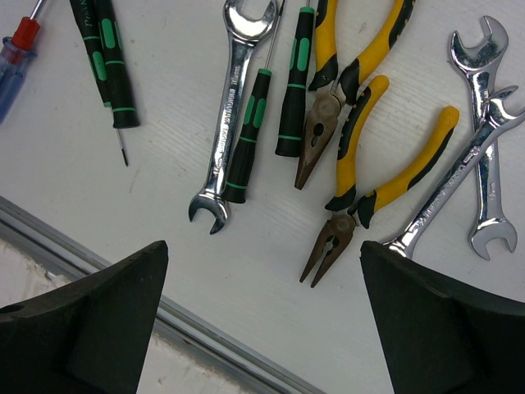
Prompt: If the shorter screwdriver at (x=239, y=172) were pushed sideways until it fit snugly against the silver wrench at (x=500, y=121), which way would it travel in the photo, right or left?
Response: Right

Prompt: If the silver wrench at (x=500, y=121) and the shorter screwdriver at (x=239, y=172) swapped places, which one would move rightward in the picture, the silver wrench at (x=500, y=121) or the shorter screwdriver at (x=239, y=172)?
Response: The shorter screwdriver

